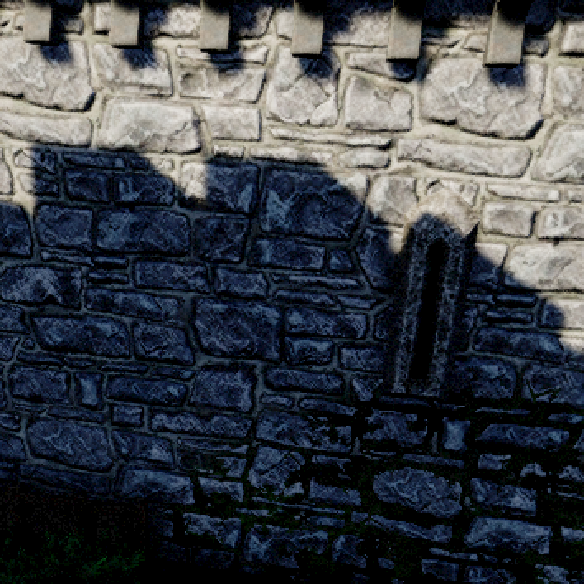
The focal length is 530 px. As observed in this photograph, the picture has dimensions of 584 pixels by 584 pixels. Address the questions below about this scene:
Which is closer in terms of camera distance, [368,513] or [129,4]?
[129,4]

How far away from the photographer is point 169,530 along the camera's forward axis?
784cm

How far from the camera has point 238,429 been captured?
721 centimetres

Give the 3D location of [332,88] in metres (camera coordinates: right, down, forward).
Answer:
(0.44, -2.23, 5.87)

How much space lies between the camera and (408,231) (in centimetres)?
615

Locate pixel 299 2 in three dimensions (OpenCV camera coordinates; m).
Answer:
(0.07, -2.96, 5.52)

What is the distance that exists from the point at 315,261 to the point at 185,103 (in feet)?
7.76

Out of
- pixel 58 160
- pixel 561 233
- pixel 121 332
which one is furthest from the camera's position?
pixel 121 332

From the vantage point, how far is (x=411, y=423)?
6.88 meters

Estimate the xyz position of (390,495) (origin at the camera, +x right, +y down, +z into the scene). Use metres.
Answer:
(1.35, 2.82, 7.22)

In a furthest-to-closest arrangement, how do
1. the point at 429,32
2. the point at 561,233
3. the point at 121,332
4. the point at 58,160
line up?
the point at 121,332, the point at 58,160, the point at 561,233, the point at 429,32

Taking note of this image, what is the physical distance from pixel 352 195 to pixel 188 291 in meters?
2.37

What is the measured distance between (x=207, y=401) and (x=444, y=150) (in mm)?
4350

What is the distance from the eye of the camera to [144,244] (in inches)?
261

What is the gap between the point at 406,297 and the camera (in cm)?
630

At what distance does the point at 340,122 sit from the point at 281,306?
227 cm

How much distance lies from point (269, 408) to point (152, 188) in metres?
3.21

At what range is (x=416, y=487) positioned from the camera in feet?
23.4

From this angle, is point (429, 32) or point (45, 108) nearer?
point (429, 32)

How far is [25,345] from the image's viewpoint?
723 centimetres

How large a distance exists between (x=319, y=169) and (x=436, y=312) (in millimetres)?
2186

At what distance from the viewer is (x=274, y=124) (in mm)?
6046

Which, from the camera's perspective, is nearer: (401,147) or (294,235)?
(401,147)
